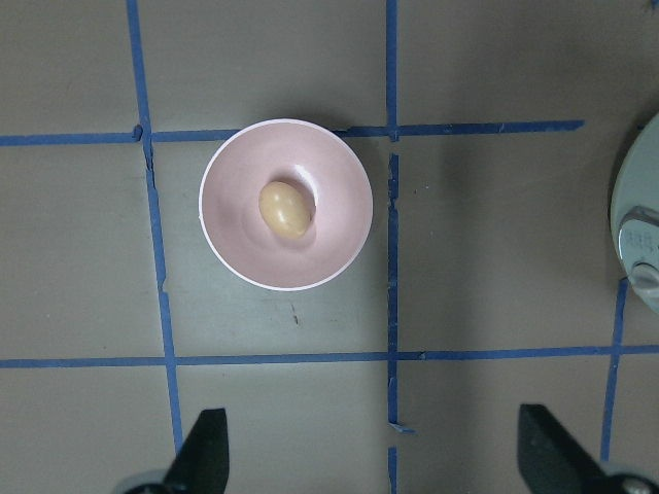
<question>Hey, how wide's the egg?</question>
<answer>0.056m.</answer>
